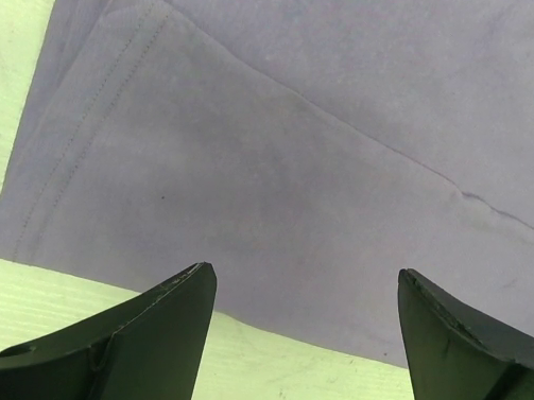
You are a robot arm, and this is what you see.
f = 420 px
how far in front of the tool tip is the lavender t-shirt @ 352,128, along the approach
About 8.9 centimetres
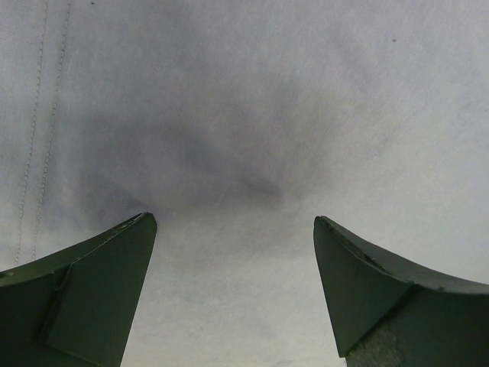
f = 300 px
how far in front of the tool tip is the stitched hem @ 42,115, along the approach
About 1.4 centimetres
